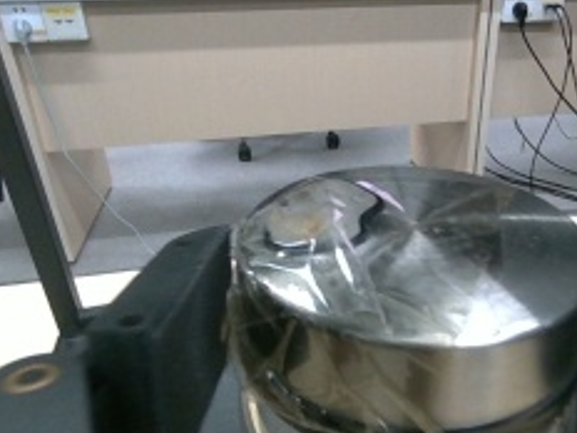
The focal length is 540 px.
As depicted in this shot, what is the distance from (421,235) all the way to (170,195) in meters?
1.975

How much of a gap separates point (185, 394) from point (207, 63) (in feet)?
4.577

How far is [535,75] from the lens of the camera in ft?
4.685

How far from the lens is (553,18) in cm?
134.7

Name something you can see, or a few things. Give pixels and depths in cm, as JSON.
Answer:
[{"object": "steel lid", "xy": [411, 284], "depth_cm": 5.9}]

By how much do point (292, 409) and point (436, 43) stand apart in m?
1.473

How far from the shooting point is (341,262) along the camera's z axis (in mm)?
64

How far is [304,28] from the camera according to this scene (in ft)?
4.492

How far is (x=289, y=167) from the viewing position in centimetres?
216.2

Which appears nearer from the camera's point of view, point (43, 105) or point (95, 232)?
point (43, 105)

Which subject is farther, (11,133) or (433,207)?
(11,133)

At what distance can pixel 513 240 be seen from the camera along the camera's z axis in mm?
66

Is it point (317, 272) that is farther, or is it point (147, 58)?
point (147, 58)

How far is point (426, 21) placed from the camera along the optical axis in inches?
53.97

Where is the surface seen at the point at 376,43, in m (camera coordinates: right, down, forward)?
(0.233, -0.450, 1.392)

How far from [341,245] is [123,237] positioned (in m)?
1.737

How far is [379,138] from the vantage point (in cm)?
241.3

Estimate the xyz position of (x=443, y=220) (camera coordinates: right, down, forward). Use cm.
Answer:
(2.1, 0.1, 7.1)
